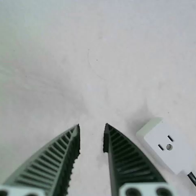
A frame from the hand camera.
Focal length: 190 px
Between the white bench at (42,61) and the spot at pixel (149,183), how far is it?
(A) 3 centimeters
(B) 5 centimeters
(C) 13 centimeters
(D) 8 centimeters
(C) 13 centimeters
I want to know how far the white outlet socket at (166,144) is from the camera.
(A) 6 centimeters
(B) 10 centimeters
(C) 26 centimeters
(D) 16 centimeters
(D) 16 centimeters
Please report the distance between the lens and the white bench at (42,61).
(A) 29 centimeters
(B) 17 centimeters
(B) 17 centimeters
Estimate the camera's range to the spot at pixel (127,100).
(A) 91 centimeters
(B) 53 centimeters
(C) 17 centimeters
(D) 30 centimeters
(C) 17 centimeters
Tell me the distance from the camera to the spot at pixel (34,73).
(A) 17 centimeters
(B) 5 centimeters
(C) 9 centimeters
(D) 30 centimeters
(A) 17 centimeters
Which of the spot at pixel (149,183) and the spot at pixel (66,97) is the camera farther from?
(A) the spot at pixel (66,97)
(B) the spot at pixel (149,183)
(A) the spot at pixel (66,97)
